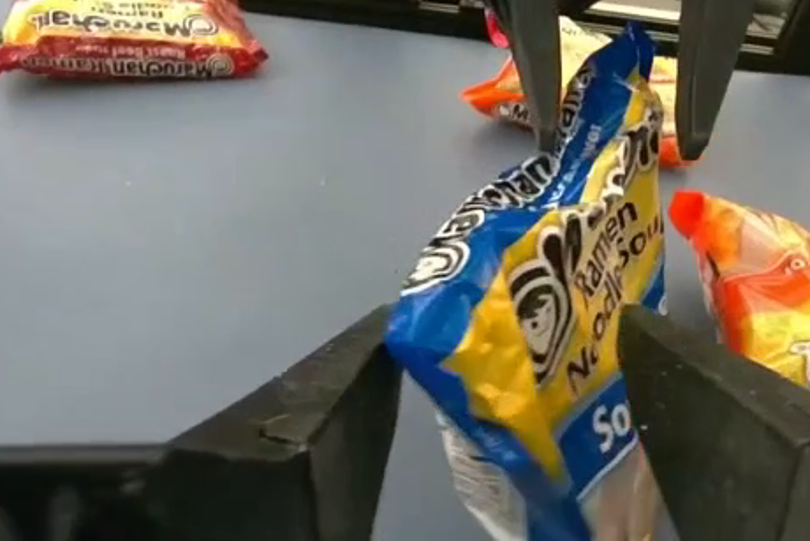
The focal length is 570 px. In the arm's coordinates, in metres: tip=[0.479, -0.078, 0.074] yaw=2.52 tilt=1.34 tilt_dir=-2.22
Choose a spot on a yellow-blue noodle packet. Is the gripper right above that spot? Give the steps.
Yellow-blue noodle packet: pixel (539, 259)
Spot straight below the gripper: (513, 329)
Gap right in the image ≈ 0.000 m
Gap up in the image ≈ -0.002 m
Image right, in the arm's axes = (cos(yaw), sin(yaw)) = (cos(2.52), sin(2.52)) = (-0.813, 0.582)
Image up, in the arm's axes = (-sin(yaw), cos(yaw)) = (-0.582, -0.813)
Move = gap right · image right + gap up · image up = 0.000 · (-0.813, 0.582) + (-0.002) · (-0.582, -0.813) = (0.001, 0.002) m
Goal = tip + move = (0.479, -0.078) + (0.001, 0.002) = (0.480, -0.076) m
Length of the move = √(0.001² + 0.002²) = 0.002 m
Lined up (within 0.02 m)? 0.002 < 0.02, so yes
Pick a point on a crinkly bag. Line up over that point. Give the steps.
Crinkly bag: pixel (106, 22)
Spot straight below the gripper: (513, 329)
Gap right in the image ≈ -0.214 m
Gap up in the image ≈ 0.255 m
Image right, in the arm's axes = (cos(yaw), sin(yaw)) = (cos(2.52), sin(2.52)) = (-0.813, 0.582)
Image up, in the arm's axes = (-sin(yaw), cos(yaw)) = (-0.582, -0.813)
Move = gap right · image right + gap up · image up = -0.214 · (-0.813, 0.582) + 0.255 · (-0.582, -0.813) = (0.026, -0.332) m
Goal = tip + move = (0.479, -0.078) + (0.026, -0.332) = (0.505, -0.410) m
Length of the move = √(0.026² + (-0.332)²) = 0.333 m
Already lined up (within 0.02 m)? 0.333 ≥ 0.02, so no
